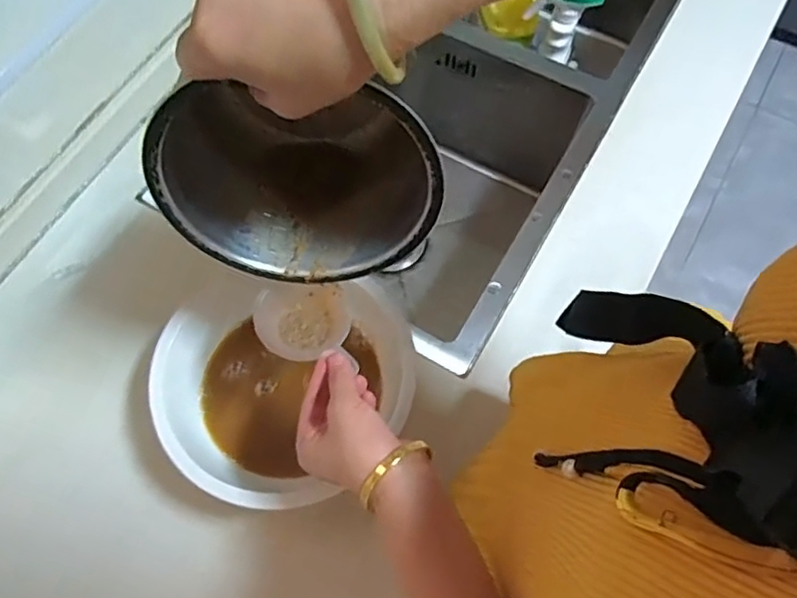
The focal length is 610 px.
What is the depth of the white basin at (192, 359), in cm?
55.8
